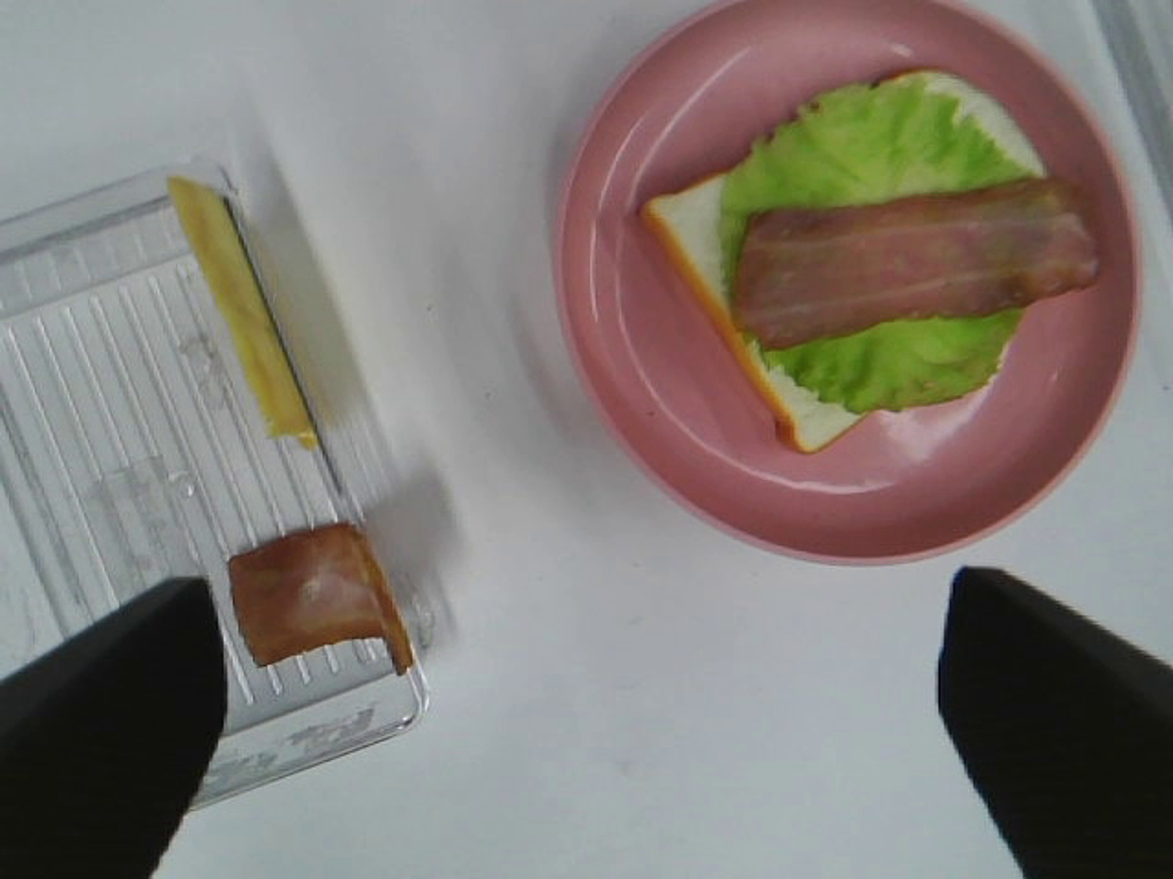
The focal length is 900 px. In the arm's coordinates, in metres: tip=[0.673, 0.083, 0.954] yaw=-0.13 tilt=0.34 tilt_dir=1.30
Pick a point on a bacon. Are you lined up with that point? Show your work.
Bacon: pixel (983, 251)
Going straight down, the gripper lands at: (541, 464)
Error right in the picture ≈ 0.153 m
Error up in the picture ≈ 0.080 m
Picture right, in the arm's axes = (cos(yaw), sin(yaw)) = (cos(-0.13), sin(-0.13)) = (0.992, -0.130)
Picture up, in the arm's axes = (-sin(yaw), cos(yaw)) = (0.130, 0.992)
Move = error right × picture right + error up × picture up = 0.153 × (0.992, -0.130) + 0.080 × (0.130, 0.992) = (0.162, 0.059) m
Goal = tip + move = (0.673, 0.083) + (0.162, 0.059) = (0.835, 0.142) m
Distance to move = √(0.162² + 0.059²) = 0.172 m
Lined up (within 0.02 m)? 0.172 ≥ 0.02, so no
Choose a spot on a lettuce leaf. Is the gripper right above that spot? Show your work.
Lettuce leaf: pixel (866, 145)
Going straight down, the gripper lands at: (541, 464)
Error right in the picture ≈ 0.112 m
Error up in the picture ≈ 0.117 m
Picture right, in the arm's axes = (cos(yaw), sin(yaw)) = (cos(-0.13), sin(-0.13)) = (0.992, -0.130)
Picture up, in the arm's axes = (-sin(yaw), cos(yaw)) = (0.130, 0.992)
Move = error right × picture right + error up × picture up = 0.112 × (0.992, -0.130) + 0.117 × (0.130, 0.992) = (0.126, 0.102) m
Goal = tip + move = (0.673, 0.083) + (0.126, 0.102) = (0.799, 0.185) m
Distance to move = √(0.126² + 0.102²) = 0.162 m
Lined up (within 0.02 m)? 0.162 ≥ 0.02, so no
